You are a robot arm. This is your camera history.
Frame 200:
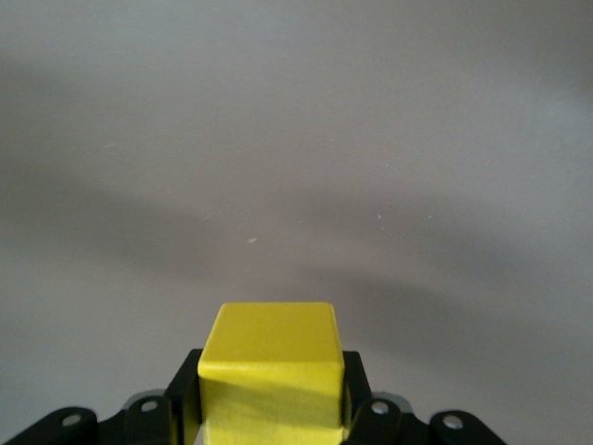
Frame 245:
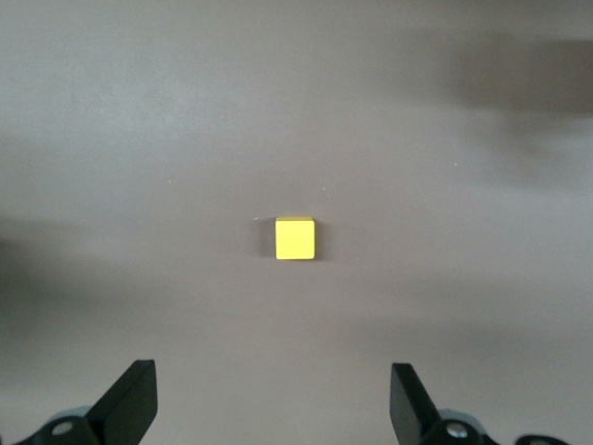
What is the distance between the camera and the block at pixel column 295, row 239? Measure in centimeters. 51.0
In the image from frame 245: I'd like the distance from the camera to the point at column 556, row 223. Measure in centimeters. 54.6
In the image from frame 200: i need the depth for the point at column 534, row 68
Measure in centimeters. 27.5
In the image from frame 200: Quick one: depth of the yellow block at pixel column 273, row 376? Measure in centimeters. 13.3
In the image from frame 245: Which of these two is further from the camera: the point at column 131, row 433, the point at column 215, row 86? point at column 215, row 86
